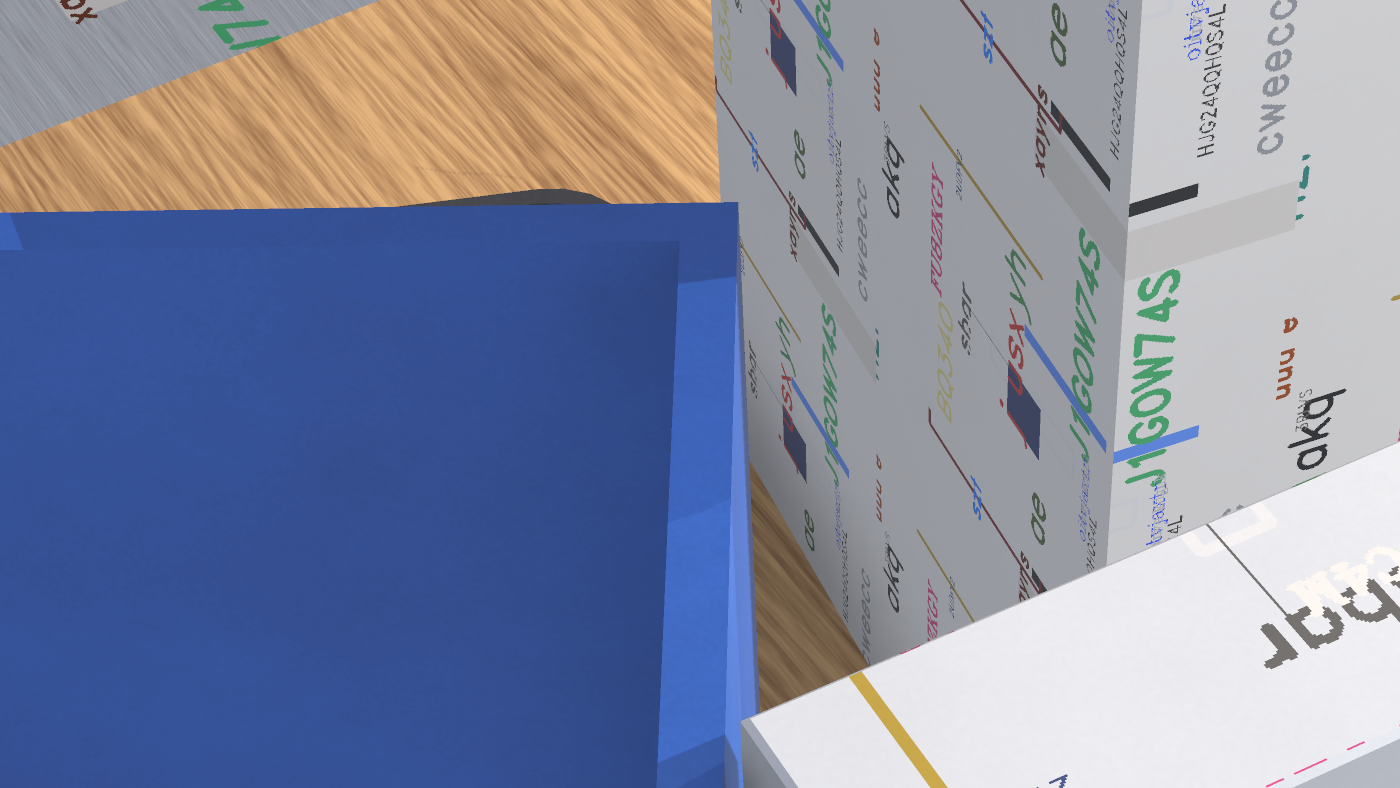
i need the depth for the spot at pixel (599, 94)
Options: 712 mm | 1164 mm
712 mm
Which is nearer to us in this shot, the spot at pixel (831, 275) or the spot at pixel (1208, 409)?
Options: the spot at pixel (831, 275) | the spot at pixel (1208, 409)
the spot at pixel (1208, 409)
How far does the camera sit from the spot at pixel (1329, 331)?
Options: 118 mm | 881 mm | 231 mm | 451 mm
451 mm
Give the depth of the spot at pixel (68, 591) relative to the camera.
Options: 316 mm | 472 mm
472 mm
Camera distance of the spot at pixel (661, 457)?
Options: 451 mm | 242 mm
451 mm
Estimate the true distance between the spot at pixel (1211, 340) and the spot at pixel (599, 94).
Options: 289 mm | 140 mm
289 mm
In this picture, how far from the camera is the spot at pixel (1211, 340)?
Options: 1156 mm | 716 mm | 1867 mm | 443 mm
443 mm
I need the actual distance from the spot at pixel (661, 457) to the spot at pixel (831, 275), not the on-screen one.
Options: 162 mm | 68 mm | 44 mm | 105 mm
105 mm
